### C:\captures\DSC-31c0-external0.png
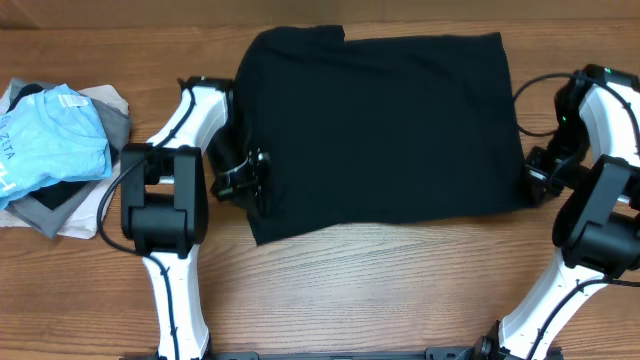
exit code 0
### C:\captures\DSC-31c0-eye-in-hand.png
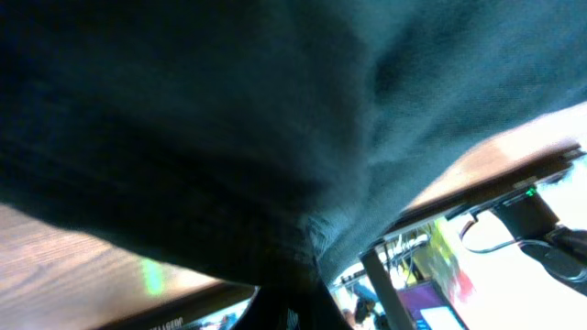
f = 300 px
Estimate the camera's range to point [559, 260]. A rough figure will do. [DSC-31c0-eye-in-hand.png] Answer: approximately 37 centimetres
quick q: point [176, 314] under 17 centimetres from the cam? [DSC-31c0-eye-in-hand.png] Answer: no
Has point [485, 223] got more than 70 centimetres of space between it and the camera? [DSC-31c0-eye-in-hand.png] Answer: no
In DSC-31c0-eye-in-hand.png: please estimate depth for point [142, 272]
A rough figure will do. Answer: approximately 20 centimetres
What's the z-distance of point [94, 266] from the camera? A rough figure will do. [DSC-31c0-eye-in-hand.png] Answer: approximately 15 centimetres
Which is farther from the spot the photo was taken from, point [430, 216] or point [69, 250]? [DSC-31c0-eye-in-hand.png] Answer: point [430, 216]
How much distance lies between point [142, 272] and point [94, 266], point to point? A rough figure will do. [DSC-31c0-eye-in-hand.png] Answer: approximately 4 centimetres
